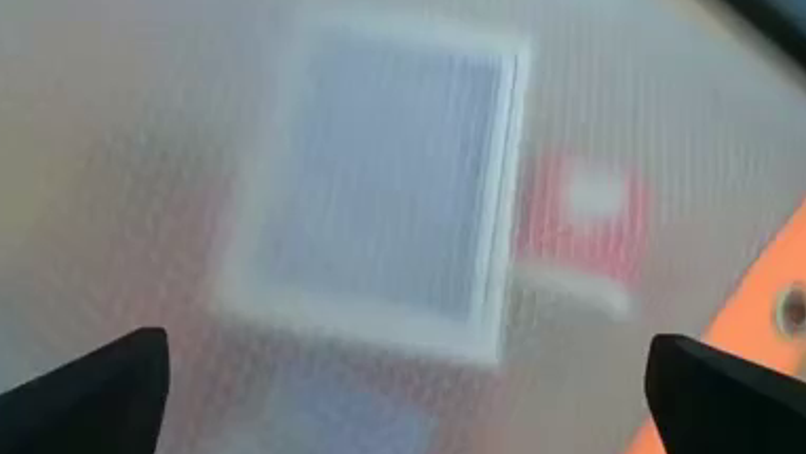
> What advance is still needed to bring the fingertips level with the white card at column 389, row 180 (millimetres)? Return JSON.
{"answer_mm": 127}
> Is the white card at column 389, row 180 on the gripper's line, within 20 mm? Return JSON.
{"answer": true}
